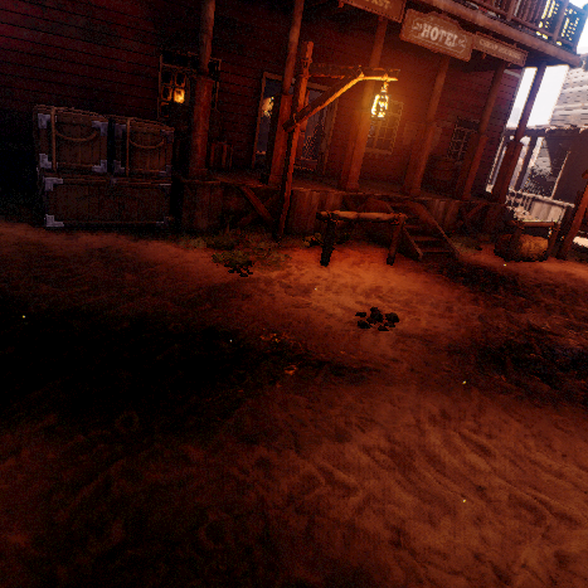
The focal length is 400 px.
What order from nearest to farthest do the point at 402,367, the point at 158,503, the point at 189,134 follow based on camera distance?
the point at 158,503 → the point at 402,367 → the point at 189,134

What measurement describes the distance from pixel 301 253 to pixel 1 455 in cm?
559

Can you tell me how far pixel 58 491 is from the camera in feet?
6.93

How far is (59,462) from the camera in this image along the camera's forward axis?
2.28 m

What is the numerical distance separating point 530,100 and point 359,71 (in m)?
7.73

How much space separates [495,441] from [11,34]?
9678 millimetres

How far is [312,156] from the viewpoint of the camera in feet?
67.3

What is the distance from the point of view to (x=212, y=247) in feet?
21.7

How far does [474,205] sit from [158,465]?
11.6 metres

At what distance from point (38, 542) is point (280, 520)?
120cm

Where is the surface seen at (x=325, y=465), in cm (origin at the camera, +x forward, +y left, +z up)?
(268, -19, -110)

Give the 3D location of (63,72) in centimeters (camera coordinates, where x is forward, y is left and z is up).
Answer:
(750, 461, 443)

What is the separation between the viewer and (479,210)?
473 inches

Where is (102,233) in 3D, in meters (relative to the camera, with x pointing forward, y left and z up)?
(6.40, 3.19, 1.01)

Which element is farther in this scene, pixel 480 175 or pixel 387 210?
pixel 480 175

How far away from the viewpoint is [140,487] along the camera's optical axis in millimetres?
2248

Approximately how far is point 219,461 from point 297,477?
0.49 meters

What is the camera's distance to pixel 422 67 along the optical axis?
12209 mm

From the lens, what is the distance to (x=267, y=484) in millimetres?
2465

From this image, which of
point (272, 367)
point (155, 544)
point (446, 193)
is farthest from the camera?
point (446, 193)

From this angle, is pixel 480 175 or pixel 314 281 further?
pixel 480 175

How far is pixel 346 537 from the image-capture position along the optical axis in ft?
7.37

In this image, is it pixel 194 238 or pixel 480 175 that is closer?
pixel 194 238
